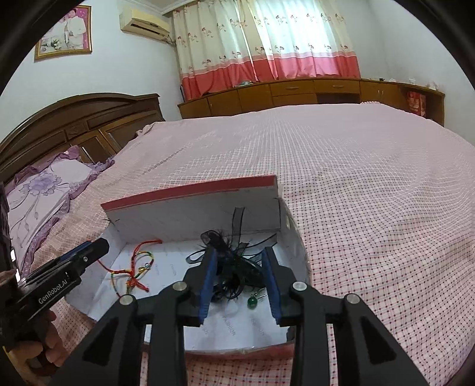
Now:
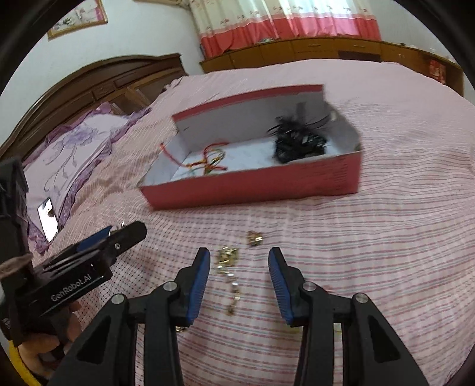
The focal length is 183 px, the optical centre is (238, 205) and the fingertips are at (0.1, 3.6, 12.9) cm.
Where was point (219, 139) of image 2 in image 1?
[152, 237]
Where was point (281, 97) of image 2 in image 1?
[220, 194]
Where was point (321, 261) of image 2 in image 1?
out of view
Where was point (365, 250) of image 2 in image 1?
out of view
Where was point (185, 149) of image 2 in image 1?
[119, 242]
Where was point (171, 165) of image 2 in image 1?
[99, 270]
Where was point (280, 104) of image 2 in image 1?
[218, 203]
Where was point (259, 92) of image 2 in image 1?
[194, 187]
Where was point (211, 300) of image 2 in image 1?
out of view
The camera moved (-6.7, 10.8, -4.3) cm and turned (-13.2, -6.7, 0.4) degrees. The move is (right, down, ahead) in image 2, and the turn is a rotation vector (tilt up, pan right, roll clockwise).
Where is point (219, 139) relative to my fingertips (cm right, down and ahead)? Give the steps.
In image 1: (152, 237)
Lens distortion: too large to triangulate
Depth ≈ 31.8 cm
Right of the camera ≈ -3.5 cm
Down from the camera ≈ -12.0 cm
Offset = (right, down, depth) - fingertips = (-3.5, -12.0, 31.8) - (0.1, 3.6, 12.9) = (-3.6, -15.6, 18.9) cm
Between the fingers? no
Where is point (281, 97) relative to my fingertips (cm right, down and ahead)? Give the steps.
In image 1: (220, 194)
Lens distortion: too large to triangulate
Depth ≈ 23.8 cm
Right of the camera ≈ 6.6 cm
Down from the camera ≈ -16.5 cm
Offset = (right, down, depth) - fingertips = (6.6, -16.5, 23.8) - (0.1, 3.6, 12.9) = (6.5, -20.1, 10.9) cm
Between the fingers? no
